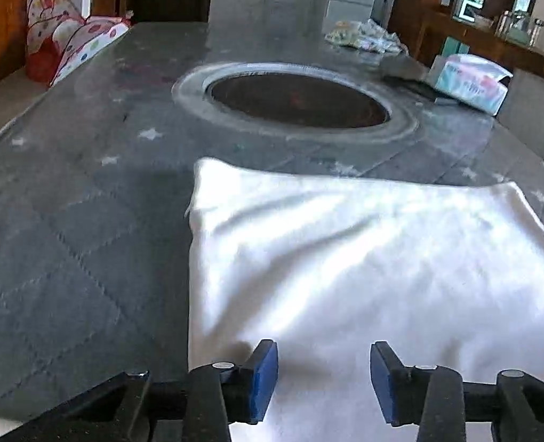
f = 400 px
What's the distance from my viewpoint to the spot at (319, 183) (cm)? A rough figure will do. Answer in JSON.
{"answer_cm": 30}

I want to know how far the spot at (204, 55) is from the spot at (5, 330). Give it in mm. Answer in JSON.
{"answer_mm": 576}

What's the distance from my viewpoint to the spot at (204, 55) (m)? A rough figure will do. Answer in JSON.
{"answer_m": 0.63}

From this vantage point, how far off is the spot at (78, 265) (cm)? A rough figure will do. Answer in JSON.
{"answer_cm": 21}

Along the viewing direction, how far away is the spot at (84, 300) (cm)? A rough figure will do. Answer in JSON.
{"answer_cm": 19}

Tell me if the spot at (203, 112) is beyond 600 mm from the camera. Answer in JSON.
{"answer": false}

